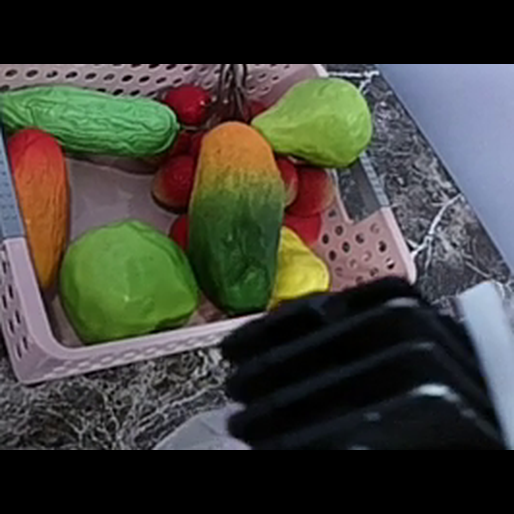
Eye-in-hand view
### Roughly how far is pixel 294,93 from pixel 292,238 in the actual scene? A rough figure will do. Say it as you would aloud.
ten centimetres

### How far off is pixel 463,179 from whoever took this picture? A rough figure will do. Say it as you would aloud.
eighty-one centimetres

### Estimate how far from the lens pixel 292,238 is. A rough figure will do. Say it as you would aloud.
forty-five centimetres

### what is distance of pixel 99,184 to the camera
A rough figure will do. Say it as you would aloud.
forty-five centimetres

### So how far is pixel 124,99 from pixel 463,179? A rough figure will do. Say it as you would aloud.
fifty-two centimetres

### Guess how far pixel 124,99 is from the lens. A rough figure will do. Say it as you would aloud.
forty-two centimetres

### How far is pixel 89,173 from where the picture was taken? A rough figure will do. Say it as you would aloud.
forty-five centimetres

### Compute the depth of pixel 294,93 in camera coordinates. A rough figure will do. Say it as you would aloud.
forty-six centimetres

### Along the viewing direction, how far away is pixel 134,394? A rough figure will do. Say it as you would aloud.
forty centimetres

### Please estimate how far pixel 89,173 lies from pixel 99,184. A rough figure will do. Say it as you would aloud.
one centimetre

